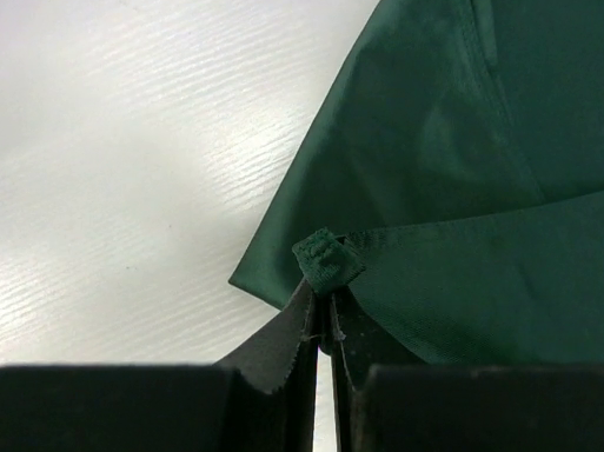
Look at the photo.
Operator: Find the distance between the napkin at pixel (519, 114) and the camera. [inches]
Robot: 8.6
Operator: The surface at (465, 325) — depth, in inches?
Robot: 8.4
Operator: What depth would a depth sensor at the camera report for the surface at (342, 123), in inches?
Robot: 9.0
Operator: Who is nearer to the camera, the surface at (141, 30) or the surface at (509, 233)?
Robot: surface at (509, 233)
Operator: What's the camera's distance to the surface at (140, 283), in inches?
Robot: 9.9
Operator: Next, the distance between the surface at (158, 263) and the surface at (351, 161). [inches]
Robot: 4.5
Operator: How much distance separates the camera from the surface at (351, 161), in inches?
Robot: 8.9
